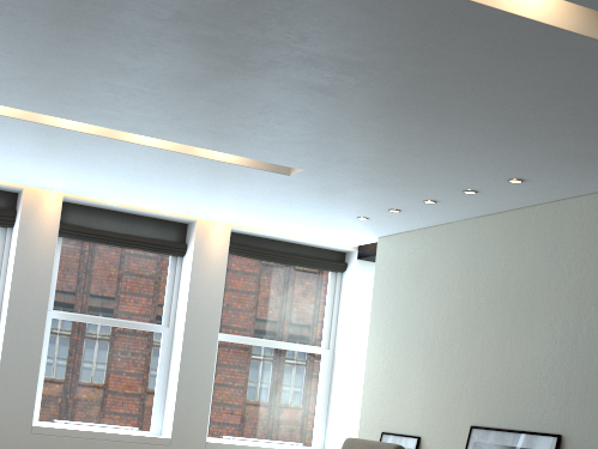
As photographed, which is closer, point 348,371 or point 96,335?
point 96,335

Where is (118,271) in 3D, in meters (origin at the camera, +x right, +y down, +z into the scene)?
(-1.93, 0.50, 11.33)

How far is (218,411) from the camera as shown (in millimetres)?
11590

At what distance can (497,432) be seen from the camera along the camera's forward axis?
8.67 metres

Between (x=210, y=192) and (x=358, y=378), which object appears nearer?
(x=210, y=192)

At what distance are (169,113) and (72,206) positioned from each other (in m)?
4.19

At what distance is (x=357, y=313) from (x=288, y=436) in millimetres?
1609

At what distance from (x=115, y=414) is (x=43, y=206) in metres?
2.31

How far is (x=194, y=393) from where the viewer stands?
11148mm

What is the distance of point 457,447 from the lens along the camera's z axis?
9194mm

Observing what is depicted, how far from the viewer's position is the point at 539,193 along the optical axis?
27.5 feet

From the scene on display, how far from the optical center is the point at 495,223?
929 centimetres

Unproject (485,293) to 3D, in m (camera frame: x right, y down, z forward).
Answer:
(1.63, 0.61, 9.23)

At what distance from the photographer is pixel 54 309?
1100cm

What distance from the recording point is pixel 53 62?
21.0ft

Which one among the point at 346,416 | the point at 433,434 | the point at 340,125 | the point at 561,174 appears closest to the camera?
the point at 340,125

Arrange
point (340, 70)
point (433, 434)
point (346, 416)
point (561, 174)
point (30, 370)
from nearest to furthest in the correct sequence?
point (340, 70)
point (561, 174)
point (433, 434)
point (30, 370)
point (346, 416)

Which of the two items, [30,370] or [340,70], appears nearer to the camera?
[340,70]

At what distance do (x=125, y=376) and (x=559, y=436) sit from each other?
4.99 m

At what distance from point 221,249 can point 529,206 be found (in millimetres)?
3793

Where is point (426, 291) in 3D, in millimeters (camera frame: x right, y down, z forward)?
(1212, 643, 10127)

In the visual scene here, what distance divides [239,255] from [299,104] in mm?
5308

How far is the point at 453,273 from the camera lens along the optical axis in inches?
384
